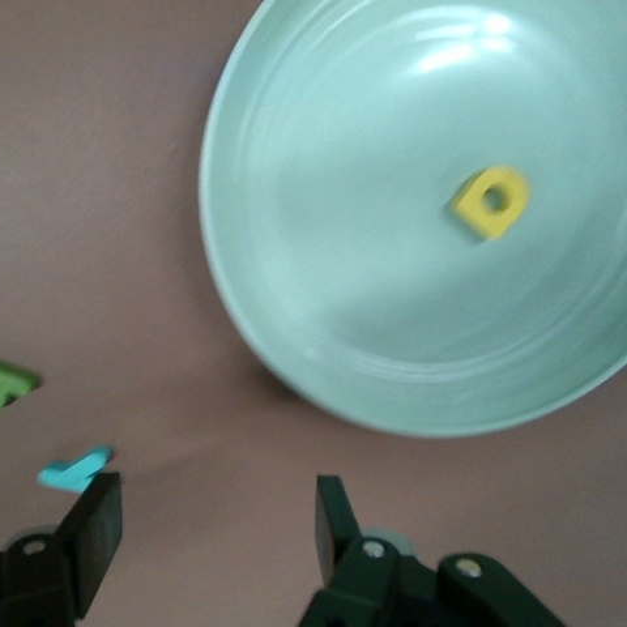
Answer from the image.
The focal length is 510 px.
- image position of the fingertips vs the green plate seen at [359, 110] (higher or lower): Lower.
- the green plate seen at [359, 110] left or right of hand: Right.
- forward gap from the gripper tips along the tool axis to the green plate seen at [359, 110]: 2.0 in.
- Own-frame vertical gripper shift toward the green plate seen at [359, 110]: Up.
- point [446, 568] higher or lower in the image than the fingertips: Lower.
